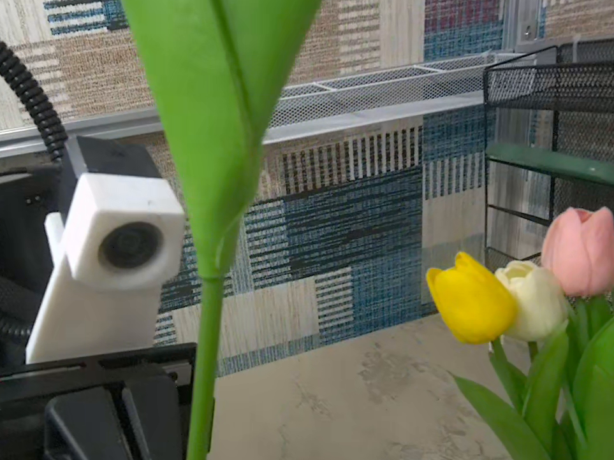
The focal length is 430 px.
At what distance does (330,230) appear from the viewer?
76.1 centimetres

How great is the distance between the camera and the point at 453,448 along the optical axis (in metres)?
0.532

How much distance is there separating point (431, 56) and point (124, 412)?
724 mm

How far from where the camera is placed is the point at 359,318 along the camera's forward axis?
0.828m

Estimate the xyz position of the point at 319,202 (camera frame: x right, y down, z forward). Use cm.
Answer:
(1.3, -4.0, 74.0)

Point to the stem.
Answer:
(201, 422)

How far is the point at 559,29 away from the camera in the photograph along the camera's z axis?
2.388 ft

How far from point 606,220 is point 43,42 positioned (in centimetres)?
60.9

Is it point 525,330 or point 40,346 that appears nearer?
point 40,346

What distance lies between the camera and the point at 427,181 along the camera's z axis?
805mm

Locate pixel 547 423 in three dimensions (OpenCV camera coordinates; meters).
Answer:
(0.129, 0.101, 0.252)

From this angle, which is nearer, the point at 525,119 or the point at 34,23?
the point at 34,23

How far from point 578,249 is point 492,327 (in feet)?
0.189

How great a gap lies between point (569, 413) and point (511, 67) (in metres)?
0.521

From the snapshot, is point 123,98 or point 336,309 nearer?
point 123,98

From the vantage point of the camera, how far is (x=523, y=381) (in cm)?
26.4

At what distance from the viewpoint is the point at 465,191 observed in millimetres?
840

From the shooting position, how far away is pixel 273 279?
0.744 metres
